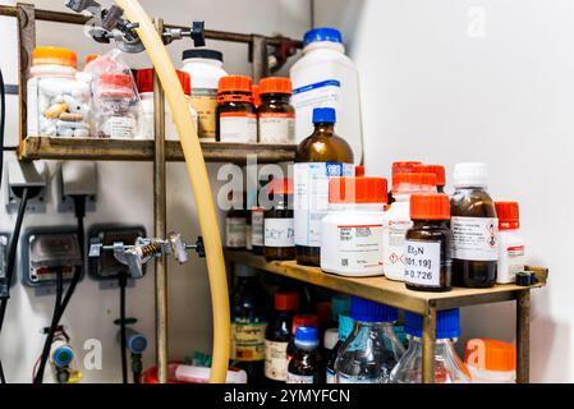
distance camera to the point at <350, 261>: 99.0cm
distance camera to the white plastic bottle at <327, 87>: 125.7cm
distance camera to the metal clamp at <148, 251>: 102.7cm
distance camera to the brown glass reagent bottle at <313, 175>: 108.7cm
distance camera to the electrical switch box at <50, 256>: 119.8cm
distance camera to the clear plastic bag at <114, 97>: 108.2cm
